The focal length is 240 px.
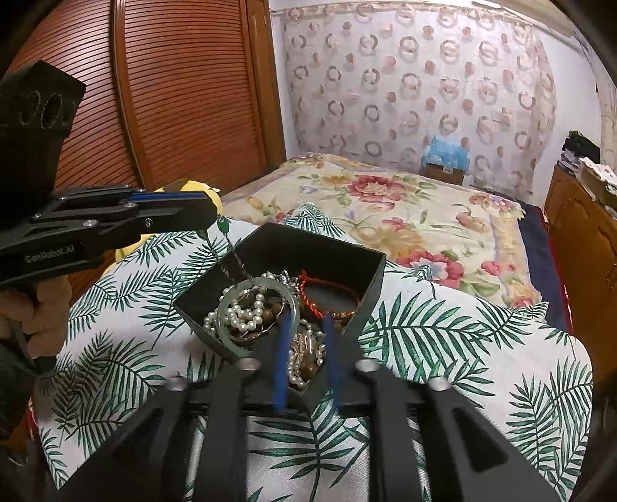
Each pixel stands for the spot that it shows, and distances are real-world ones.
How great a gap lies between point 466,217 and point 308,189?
0.717m

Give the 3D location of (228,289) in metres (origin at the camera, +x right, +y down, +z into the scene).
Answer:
(-0.073, 0.027, 0.211)

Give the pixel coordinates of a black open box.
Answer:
[370,267]

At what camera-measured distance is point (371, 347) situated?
0.602ft

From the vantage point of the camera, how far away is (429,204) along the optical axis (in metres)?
0.911

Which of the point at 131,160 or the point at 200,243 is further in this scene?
the point at 131,160

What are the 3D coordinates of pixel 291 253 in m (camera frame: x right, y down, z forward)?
(-0.016, -0.007, 0.237)

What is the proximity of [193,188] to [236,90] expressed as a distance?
0.676 m

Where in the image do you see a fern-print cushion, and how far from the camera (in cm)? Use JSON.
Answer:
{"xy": [444, 332], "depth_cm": 18.1}

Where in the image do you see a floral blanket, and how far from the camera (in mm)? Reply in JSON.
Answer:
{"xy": [405, 209], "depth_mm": 892}

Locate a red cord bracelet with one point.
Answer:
(328, 309)

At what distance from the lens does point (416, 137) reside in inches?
61.90

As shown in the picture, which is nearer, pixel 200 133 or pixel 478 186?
pixel 200 133

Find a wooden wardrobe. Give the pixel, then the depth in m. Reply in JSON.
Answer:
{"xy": [174, 97], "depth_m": 0.677}

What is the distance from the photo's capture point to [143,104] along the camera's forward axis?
0.578 meters

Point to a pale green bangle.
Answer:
(225, 336)

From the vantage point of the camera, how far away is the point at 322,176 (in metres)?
1.158

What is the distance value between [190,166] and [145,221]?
98.2cm

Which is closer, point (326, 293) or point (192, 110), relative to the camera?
point (326, 293)

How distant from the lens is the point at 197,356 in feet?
0.623

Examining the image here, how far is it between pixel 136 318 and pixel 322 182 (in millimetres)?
1034

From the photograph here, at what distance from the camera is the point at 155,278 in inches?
11.02

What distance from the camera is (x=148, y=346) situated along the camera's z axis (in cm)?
19.8
